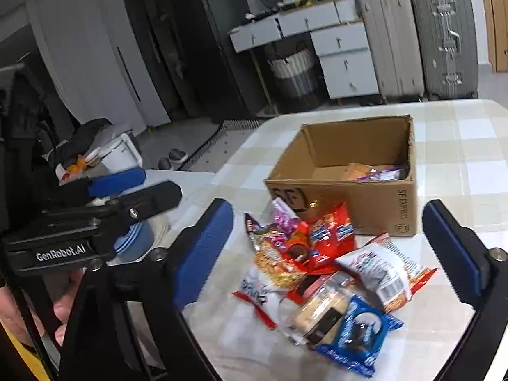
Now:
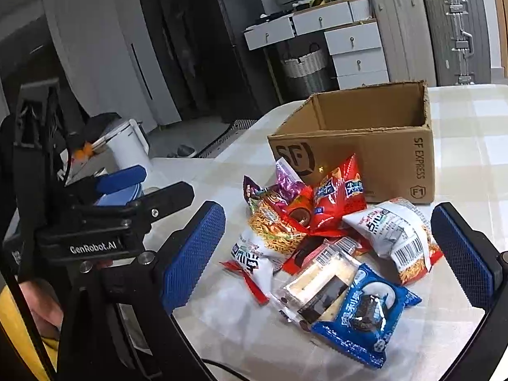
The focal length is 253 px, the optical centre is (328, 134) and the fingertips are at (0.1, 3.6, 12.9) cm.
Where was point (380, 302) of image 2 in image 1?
[369, 329]
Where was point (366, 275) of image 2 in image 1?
[357, 306]
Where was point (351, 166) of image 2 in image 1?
[341, 213]
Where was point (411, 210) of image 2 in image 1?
[394, 253]
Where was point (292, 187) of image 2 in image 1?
[289, 223]
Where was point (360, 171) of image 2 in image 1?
[350, 215]
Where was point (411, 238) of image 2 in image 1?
[393, 279]
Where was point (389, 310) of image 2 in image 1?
[376, 335]
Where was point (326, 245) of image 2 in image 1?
[323, 281]
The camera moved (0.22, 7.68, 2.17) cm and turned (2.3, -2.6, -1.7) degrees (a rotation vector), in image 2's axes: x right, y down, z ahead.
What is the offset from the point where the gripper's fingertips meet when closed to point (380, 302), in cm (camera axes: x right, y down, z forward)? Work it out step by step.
In image 1: (369, 329)
Lens distortion: too large to triangulate
Estimated depth: about 18.0 cm
Right of the camera: about 4.6 cm
Down from the camera: about 14.6 cm
From the fingertips = (right, down, depth) - fingertips = (4.6, 14.6, 18.0) - (0.1, 3.6, 12.9) = (4.5, 11.0, 5.1) cm
Between the fingers? no
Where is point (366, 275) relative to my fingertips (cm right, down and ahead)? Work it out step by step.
In image 1: (357, 306)
Lens distortion: too large to triangulate
Estimated depth: about 20.8 cm
Right of the camera: about 3.6 cm
Down from the camera: about 13.2 cm
From the fingertips = (right, down, depth) - fingertips = (3.6, 13.2, 20.8) - (0.1, 3.6, 12.9) = (3.5, 9.6, 7.9) cm
Between the fingers? no
